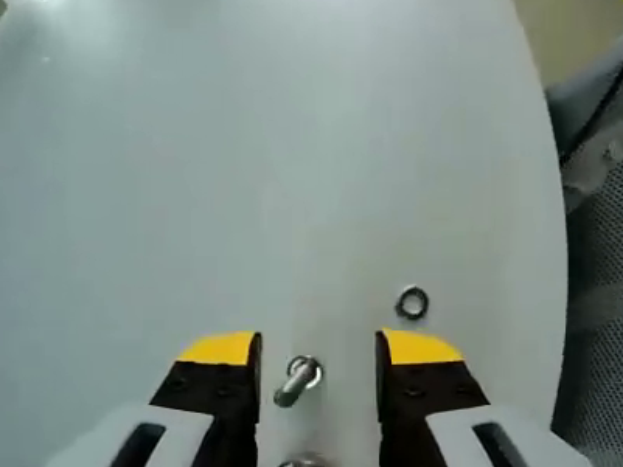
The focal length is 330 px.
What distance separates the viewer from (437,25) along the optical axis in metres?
0.208

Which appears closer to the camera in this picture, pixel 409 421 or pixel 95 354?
pixel 409 421

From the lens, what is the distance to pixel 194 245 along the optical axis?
0.207 metres

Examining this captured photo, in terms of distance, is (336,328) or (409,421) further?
(336,328)

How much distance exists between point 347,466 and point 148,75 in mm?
343

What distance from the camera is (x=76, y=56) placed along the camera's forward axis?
0.284m

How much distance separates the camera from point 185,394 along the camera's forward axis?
2.91 inches

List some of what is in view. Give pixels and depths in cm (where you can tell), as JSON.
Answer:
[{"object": "white table", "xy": [261, 120], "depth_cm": 21.6}, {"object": "washer", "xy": [412, 304], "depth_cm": 17.8}, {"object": "silver threaded stud", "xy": [295, 380]}]

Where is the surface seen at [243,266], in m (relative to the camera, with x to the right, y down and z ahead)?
(-0.042, 0.021, 0.199)

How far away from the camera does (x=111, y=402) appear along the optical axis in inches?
7.75

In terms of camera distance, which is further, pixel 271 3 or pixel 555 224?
pixel 271 3

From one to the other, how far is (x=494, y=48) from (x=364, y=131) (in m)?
0.131

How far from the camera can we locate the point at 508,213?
17.6cm

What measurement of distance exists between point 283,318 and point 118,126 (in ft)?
0.700

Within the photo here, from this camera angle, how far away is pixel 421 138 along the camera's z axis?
194 millimetres

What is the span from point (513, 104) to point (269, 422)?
264 millimetres

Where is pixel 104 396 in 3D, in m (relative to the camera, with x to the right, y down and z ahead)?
(-0.159, 0.135, 0.198)

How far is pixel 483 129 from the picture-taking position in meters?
0.187
